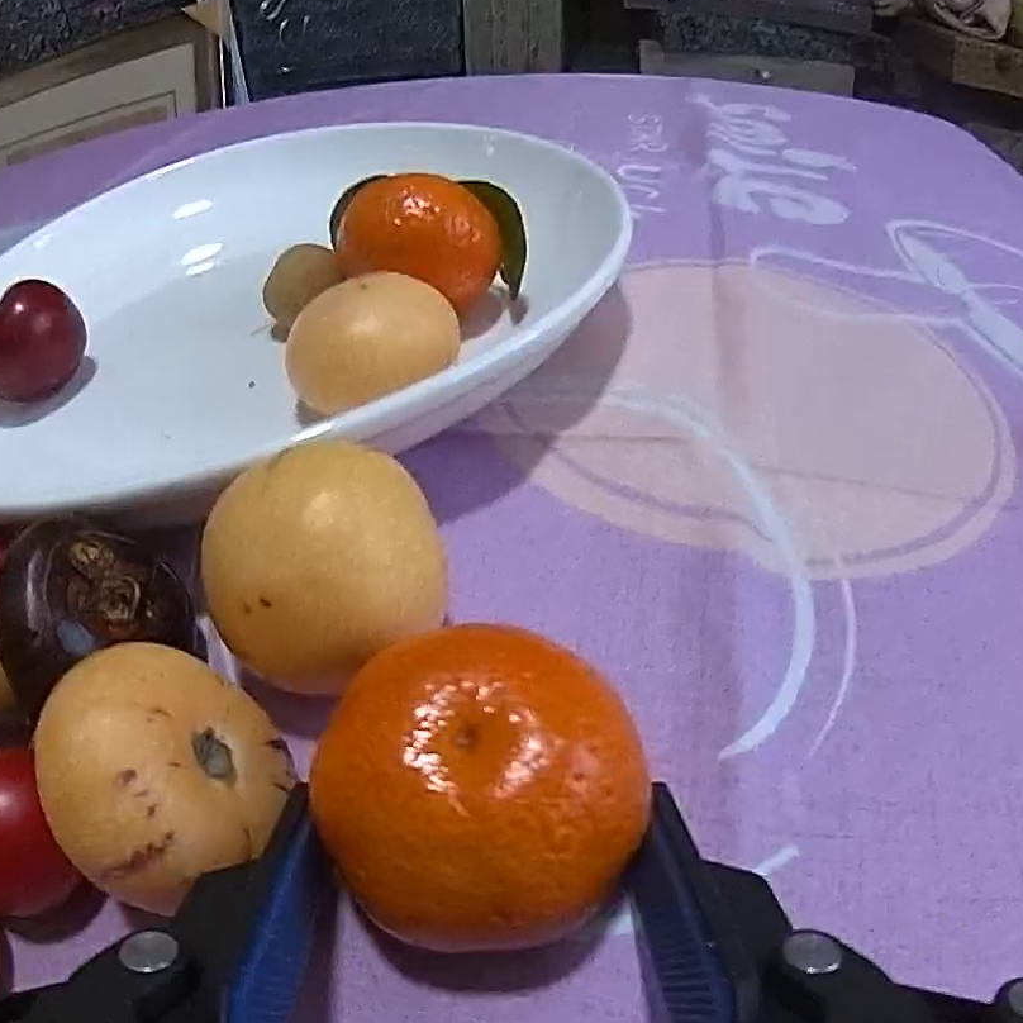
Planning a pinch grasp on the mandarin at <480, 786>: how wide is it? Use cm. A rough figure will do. 5
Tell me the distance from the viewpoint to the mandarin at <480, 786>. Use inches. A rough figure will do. 4
